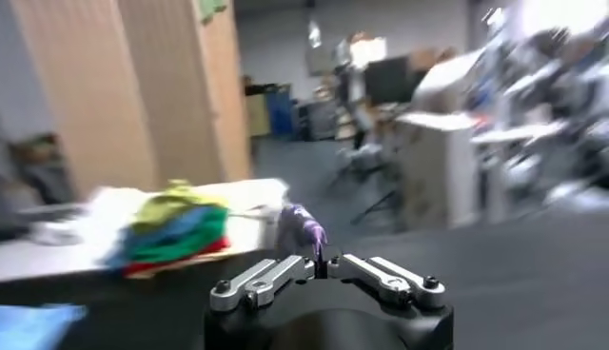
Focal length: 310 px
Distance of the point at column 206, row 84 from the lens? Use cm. 199.7 cm.
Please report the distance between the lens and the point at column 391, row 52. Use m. 6.564 m.
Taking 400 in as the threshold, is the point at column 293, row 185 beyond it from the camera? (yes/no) No.
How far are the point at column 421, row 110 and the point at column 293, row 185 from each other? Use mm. 1611 mm.
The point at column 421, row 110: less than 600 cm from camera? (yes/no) Yes.
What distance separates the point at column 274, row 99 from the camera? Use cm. 713.2 cm.
